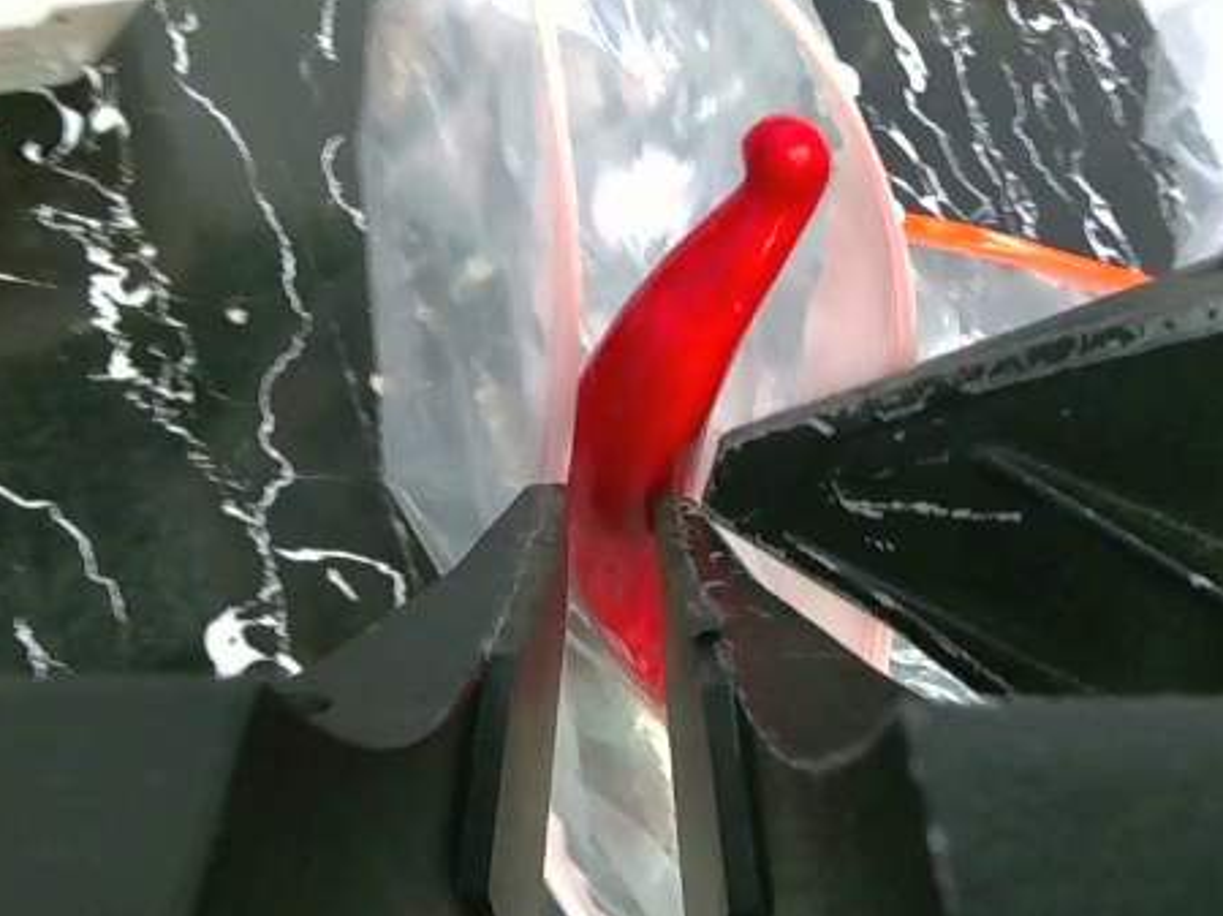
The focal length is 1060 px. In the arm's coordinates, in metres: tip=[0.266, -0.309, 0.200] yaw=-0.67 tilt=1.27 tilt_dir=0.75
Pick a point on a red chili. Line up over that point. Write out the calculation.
Red chili: at (661, 362)
Spot straight below the gripper: (612, 525)
Offset right in the image ~ -0.004 m
Offset up in the image ~ 0.016 m
Image right, in the arm's axes = (cos(yaw), sin(yaw)) = (cos(-0.67), sin(-0.67)) = (0.784, -0.621)
Image up, in the arm's axes = (-sin(yaw), cos(yaw)) = (0.621, 0.784)
Move = offset right * image right + offset up * image up = -0.004 * (0.784, -0.621) + 0.016 * (0.621, 0.784) = (0.007, 0.015) m
Goal = tip + move = (0.266, -0.309) + (0.007, 0.015) = (0.273, -0.294) m
Distance to move = sqrt(0.007**2 + 0.015**2) = 0.017 m
Already lined up (within 0.02 m)? 0.017 < 0.02, so yes
